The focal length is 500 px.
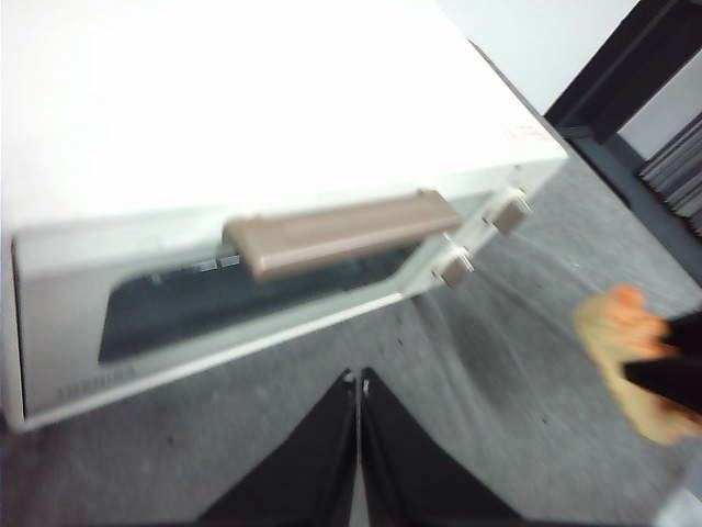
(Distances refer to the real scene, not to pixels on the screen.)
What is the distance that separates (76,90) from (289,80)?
0.341 feet

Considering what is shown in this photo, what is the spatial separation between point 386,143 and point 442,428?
0.877 ft

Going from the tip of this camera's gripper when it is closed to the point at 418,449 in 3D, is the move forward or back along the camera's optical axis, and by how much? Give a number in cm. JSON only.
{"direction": "back", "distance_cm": 5.1}

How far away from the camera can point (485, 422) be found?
454 millimetres

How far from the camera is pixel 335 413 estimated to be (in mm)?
94

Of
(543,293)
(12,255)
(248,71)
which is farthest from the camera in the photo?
(543,293)

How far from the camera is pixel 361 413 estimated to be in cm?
9.8

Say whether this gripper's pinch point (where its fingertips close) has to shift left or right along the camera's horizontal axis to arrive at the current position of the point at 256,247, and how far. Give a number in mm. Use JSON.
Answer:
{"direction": "left", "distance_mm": 42}

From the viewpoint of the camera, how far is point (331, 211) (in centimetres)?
23.8

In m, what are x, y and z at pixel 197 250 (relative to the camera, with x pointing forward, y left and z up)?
(0.215, 0.070, 0.006)

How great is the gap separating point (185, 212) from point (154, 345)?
0.421ft

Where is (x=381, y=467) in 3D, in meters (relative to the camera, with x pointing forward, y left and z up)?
(0.078, -0.003, -0.032)

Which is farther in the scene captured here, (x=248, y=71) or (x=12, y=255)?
(x=248, y=71)

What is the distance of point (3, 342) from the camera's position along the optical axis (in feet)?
0.662

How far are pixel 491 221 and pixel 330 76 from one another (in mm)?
181

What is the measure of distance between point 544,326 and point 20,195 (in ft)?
1.766

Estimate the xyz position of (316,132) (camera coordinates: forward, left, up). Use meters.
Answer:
(0.247, 0.021, 0.065)

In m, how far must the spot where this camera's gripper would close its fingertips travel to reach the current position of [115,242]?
0.108

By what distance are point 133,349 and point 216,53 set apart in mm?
163

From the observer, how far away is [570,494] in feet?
1.475

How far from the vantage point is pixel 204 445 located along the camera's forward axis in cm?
33.5

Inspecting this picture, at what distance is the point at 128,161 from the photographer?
18.5 centimetres

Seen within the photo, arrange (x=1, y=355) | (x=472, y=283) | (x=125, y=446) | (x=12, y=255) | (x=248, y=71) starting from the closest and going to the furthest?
(x=12, y=255) < (x=1, y=355) < (x=248, y=71) < (x=125, y=446) < (x=472, y=283)

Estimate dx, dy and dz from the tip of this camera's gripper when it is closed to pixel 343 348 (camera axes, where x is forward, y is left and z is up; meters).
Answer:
(0.300, 0.013, -0.047)

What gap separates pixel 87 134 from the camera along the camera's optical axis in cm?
18.3

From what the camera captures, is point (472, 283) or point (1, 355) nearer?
point (1, 355)

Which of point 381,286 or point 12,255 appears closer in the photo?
point 12,255
